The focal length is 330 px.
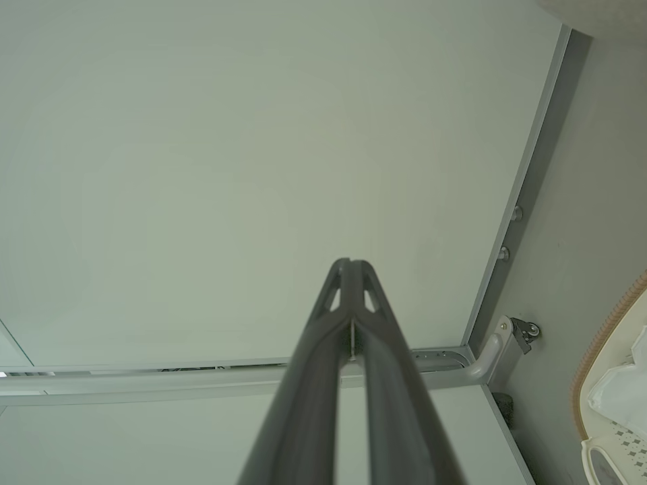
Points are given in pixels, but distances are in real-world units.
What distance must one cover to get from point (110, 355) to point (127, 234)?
14.93 inches

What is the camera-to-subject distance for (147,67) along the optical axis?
52.8cm

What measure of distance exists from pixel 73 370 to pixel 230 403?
450 mm

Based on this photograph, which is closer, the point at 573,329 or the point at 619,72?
the point at 619,72

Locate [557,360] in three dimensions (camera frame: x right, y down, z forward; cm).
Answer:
(48.2, 24.3, 64.7)

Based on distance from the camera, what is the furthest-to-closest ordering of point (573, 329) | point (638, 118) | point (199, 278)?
point (199, 278) > point (573, 329) > point (638, 118)

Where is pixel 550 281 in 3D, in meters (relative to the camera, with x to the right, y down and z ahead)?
(0.478, 0.084, 0.666)

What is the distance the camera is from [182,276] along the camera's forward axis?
73.7 cm

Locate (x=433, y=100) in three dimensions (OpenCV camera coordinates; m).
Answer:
(0.195, -0.252, 0.573)

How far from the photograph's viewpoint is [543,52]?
1.744 ft

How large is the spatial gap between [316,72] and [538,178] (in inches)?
20.76

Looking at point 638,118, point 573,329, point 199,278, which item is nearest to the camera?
point 638,118

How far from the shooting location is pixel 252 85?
1.815 ft

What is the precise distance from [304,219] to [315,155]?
137mm

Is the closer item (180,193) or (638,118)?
(638,118)

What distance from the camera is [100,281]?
729 mm

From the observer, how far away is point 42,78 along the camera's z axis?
20.49 inches

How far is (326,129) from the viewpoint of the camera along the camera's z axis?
596 mm

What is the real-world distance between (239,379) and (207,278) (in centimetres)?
27.7

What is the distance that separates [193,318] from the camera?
80.5cm

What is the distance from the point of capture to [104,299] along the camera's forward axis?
0.753m

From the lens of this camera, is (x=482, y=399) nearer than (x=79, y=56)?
No

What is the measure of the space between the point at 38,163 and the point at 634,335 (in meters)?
0.936
